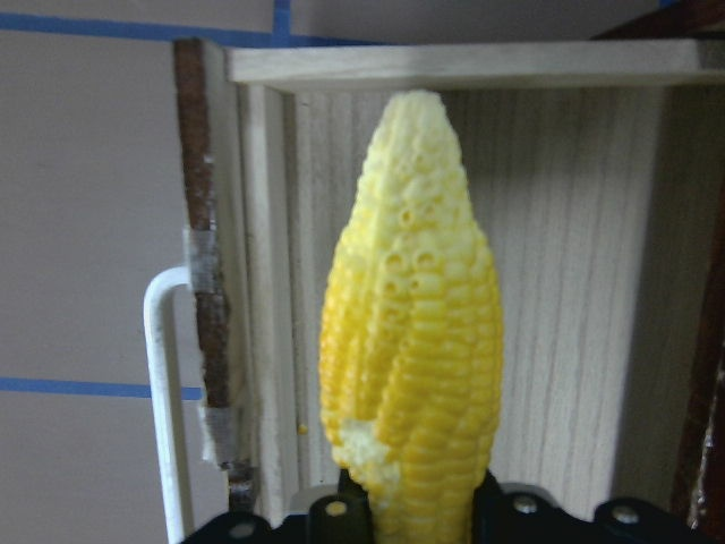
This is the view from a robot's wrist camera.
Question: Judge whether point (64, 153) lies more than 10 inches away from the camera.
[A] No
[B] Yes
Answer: [B] Yes

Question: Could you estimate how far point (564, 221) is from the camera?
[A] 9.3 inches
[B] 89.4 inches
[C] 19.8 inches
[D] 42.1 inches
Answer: [A] 9.3 inches

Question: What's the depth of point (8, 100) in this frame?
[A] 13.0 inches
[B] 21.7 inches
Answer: [A] 13.0 inches

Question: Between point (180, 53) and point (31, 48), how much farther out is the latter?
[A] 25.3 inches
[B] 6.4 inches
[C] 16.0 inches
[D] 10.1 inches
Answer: [B] 6.4 inches

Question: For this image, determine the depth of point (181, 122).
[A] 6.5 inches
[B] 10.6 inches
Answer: [A] 6.5 inches

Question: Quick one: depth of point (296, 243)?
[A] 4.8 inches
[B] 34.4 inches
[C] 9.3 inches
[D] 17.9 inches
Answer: [C] 9.3 inches

